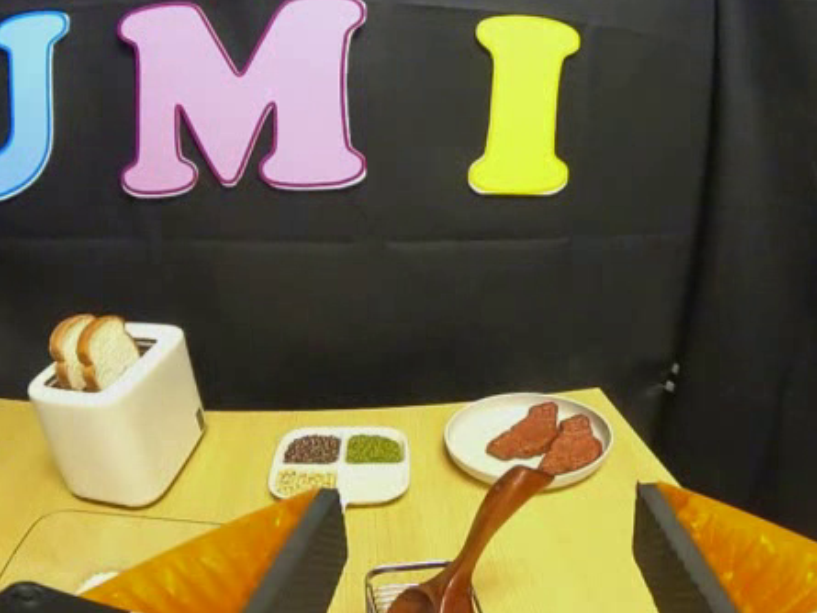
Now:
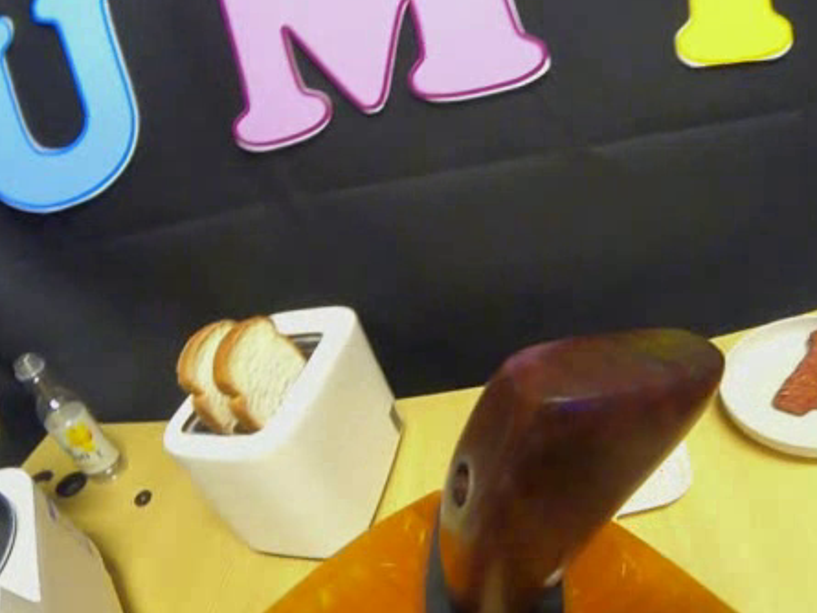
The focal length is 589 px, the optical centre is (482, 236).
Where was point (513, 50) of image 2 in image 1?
[340, 159]
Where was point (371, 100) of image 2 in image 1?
[229, 176]
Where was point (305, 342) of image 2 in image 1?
[143, 344]
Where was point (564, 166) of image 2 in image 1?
[360, 252]
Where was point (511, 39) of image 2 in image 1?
[340, 151]
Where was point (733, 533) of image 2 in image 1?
[433, 530]
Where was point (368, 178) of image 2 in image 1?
[214, 236]
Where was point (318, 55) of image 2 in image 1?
[197, 133]
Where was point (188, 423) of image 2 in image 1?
[48, 381]
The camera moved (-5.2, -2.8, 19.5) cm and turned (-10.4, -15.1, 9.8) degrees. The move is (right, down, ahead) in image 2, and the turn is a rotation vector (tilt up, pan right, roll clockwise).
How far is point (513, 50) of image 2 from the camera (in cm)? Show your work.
Match in image 1: (340, 159)
Lens distortion: too large to triangulate
Depth by eye ≈ 60.1 cm
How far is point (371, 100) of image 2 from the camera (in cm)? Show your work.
Match in image 1: (229, 176)
Lens distortion: too large to triangulate
Depth by eye ≈ 60.5 cm
